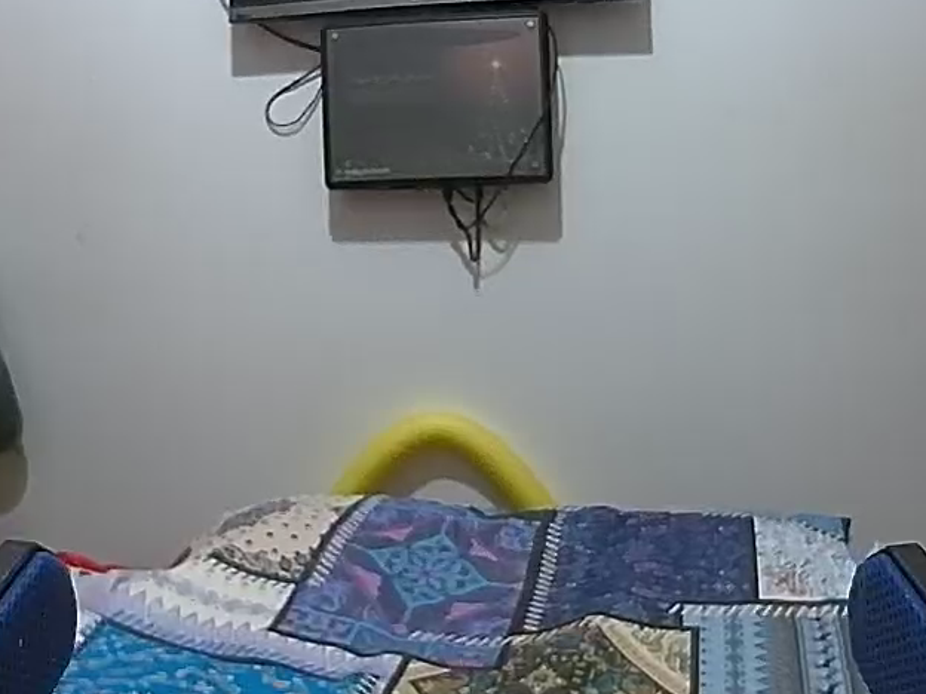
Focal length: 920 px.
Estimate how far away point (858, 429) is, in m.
1.566
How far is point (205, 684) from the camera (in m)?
0.657
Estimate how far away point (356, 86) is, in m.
1.535
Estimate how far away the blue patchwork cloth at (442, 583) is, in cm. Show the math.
Real size ≈ 19.7 cm
Edges: (313, 564), (523, 596)
Size in the image = √((523 - 313)² + (596 - 564)²) = 212 px
Depth = focal length · real size / size in the image = 920 · 19.7 / 212 = 85.5 cm
